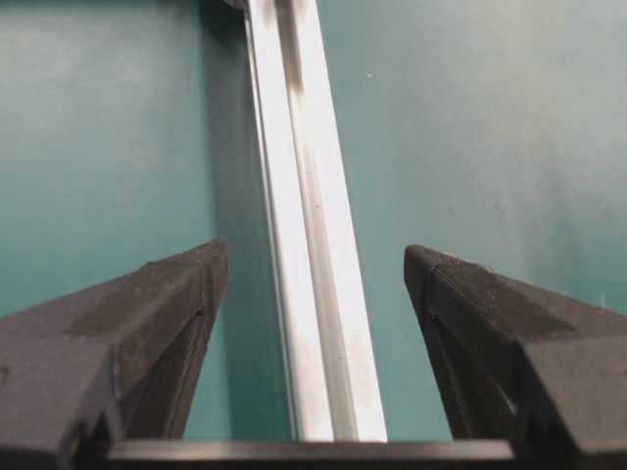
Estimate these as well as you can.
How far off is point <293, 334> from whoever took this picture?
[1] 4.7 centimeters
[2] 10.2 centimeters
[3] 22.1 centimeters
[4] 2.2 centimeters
3
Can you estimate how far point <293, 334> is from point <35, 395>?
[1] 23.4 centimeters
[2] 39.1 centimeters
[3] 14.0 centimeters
3
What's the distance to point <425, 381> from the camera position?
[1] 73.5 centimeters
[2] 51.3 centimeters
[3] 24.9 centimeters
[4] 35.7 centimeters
3
